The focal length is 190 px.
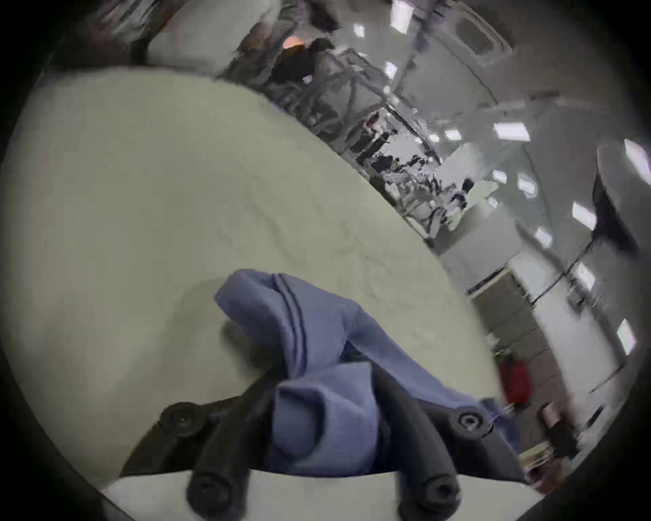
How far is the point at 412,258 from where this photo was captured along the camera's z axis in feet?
1.738

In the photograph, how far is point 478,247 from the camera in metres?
2.629

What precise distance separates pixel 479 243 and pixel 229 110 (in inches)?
142.94

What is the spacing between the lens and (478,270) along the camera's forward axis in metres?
2.777

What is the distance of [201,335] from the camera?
0.092m

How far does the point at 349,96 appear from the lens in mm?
851

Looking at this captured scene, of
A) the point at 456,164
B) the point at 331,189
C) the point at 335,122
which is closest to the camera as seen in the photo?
the point at 331,189

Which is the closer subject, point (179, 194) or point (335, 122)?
point (179, 194)

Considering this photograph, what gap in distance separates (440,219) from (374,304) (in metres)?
3.168

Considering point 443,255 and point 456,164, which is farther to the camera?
point 456,164

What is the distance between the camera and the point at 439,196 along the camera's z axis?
2474 millimetres

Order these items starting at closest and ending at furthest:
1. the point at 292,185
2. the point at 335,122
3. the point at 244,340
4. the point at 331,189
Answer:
the point at 244,340 < the point at 292,185 < the point at 331,189 < the point at 335,122

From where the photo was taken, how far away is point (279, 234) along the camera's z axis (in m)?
0.200

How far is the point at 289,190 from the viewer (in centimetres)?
27.9

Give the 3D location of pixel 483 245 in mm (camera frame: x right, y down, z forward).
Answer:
(2694, -261, 2581)

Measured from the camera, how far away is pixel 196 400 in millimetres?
67

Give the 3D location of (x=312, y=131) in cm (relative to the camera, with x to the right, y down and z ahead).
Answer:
(-9.0, -84.1, 107.2)

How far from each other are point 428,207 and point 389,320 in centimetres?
372.4

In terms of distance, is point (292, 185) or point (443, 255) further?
point (443, 255)

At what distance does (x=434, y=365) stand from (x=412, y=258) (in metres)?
0.342

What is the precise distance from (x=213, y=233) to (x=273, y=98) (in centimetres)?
154.0

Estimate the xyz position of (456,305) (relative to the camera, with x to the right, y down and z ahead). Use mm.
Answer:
(500, 170, 619)

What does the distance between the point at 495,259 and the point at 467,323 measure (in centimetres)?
316.5
